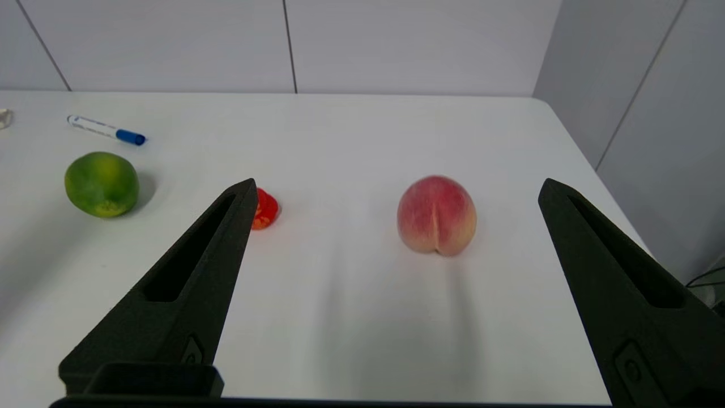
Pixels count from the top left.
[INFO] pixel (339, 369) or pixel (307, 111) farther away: Pixel (307, 111).
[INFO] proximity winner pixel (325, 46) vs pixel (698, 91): Pixel (325, 46).
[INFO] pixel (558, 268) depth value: 33.8 cm.
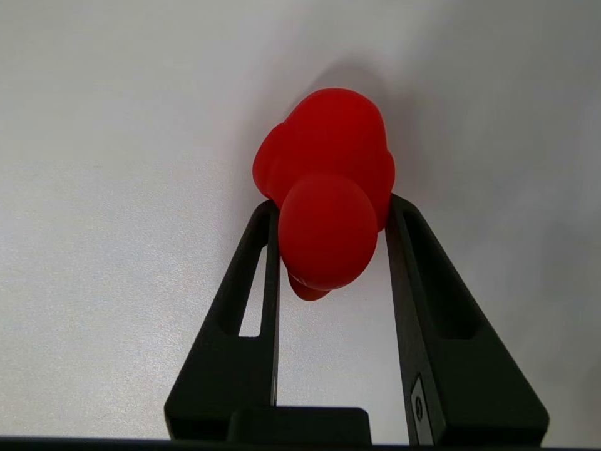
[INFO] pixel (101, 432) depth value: 16.5 cm.
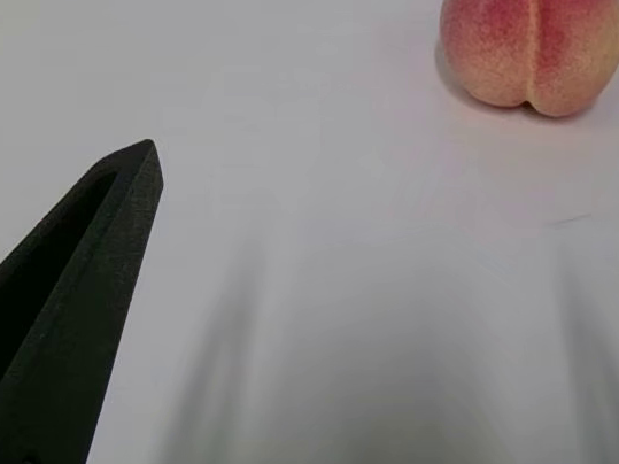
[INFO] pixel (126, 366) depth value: 20.6 cm.
